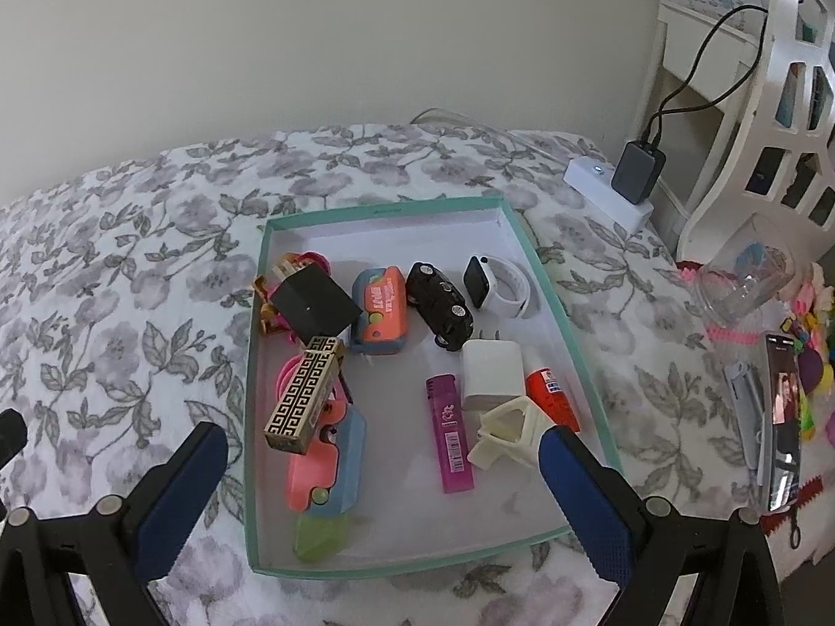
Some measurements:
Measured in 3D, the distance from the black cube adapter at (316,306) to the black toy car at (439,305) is 91 millimeters.
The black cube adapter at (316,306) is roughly 46 millimeters across.
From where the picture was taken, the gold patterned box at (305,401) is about 194 millimeters away.
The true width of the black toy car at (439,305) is 35 millimeters.
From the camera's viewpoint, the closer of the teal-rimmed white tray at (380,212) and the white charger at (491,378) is the white charger.
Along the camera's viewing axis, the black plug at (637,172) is 322 millimeters out.
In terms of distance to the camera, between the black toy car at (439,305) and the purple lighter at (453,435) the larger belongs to the black toy car.
